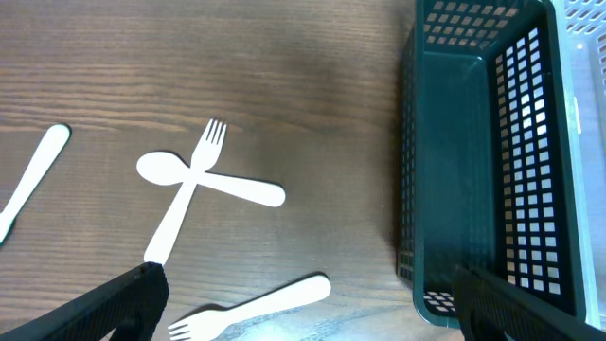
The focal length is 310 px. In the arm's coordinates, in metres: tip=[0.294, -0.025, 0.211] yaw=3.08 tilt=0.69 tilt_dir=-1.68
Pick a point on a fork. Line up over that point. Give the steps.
Fork: at (206, 151)
Spot straight below the gripper: (294, 255)
Error right in the picture ~ -0.097 m
Error up in the picture ~ 0.106 m
Picture right, in the arm's axes = (cos(yaw), sin(yaw)) = (cos(3.08), sin(3.08)) = (-0.998, 0.062)
Picture up, in the arm's axes = (-sin(yaw), cos(yaw)) = (-0.062, -0.998)
Move = error right * picture right + error up * picture up = -0.097 * (-0.998, 0.062) + 0.106 * (-0.062, -0.998) = (0.090, -0.112) m
New position = tip + move = (0.294, -0.025) + (0.090, -0.112) = (0.384, -0.137) m
Length of the move = sqrt(0.090**2 + (-0.112)**2) = 0.144 m
Lined up already (within 0.02 m)? 0.144 >= 0.02, so no
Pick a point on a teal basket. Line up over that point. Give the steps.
Teal basket: at (489, 217)
Spot straight below the gripper: (294, 255)
Error right in the picture ~ 0.205 m
Error up in the picture ~ 0.041 m
Picture right, in the arm's axes = (cos(yaw), sin(yaw)) = (cos(3.08), sin(3.08)) = (-0.998, 0.062)
Picture up, in the arm's axes = (-sin(yaw), cos(yaw)) = (-0.062, -0.998)
Move = error right * picture right + error up * picture up = 0.205 * (-0.998, 0.062) + 0.041 * (-0.062, -0.998) = (-0.207, -0.028) m
New position = tip + move = (0.294, -0.025) + (-0.207, -0.028) = (0.087, -0.053) m
Length of the move = sqrt((-0.207)**2 + (-0.028)**2) = 0.209 m
Lined up already (within 0.02 m)? 0.209 >= 0.02, so no
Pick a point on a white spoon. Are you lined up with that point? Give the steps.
White spoon: at (163, 170)
Spot straight below the gripper: (294, 255)
Error right in the picture ~ -0.140 m
Error up in the picture ~ 0.085 m
Picture right, in the arm's axes = (cos(yaw), sin(yaw)) = (cos(3.08), sin(3.08)) = (-0.998, 0.062)
Picture up, in the arm's axes = (-sin(yaw), cos(yaw)) = (-0.062, -0.998)
Move = error right * picture right + error up * picture up = -0.140 * (-0.998, 0.062) + 0.085 * (-0.062, -0.998) = (0.134, -0.094) m
New position = tip + move = (0.294, -0.025) + (0.134, -0.094) = (0.428, -0.119) m
Length of the move = sqrt(0.134**2 + (-0.094)**2) = 0.164 m
Lined up (within 0.02 m)? 0.164 >= 0.02, so no
